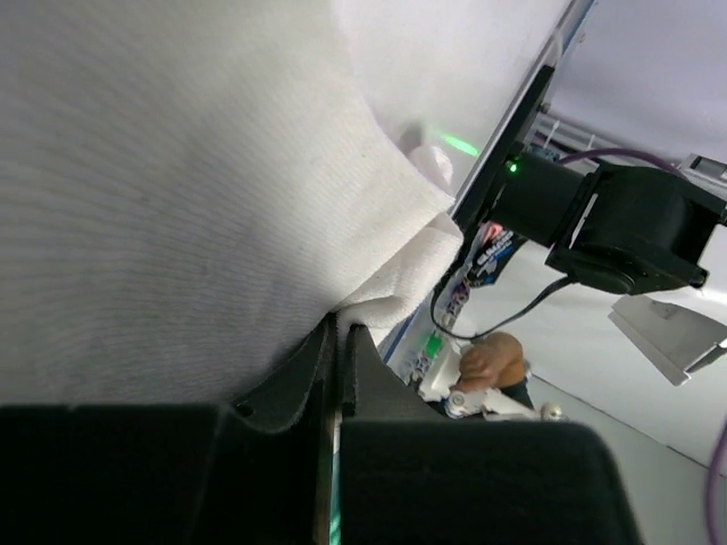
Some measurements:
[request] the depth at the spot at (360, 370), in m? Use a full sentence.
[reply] In this image, the depth of the spot at (360, 370) is roughly 0.097m.
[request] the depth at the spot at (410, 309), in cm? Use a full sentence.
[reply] The distance between the lens and the spot at (410, 309) is 14.2cm.
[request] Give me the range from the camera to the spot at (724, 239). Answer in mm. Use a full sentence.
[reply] Seen from the camera, the spot at (724, 239) lies at a depth of 293mm.
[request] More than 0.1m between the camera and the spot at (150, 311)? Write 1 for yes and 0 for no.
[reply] 0
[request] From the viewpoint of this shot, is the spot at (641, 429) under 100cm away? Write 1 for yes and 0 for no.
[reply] 0
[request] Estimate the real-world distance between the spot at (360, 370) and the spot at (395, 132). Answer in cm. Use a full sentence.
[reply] Measured point to point, the spot at (360, 370) and the spot at (395, 132) are 7.4cm apart.
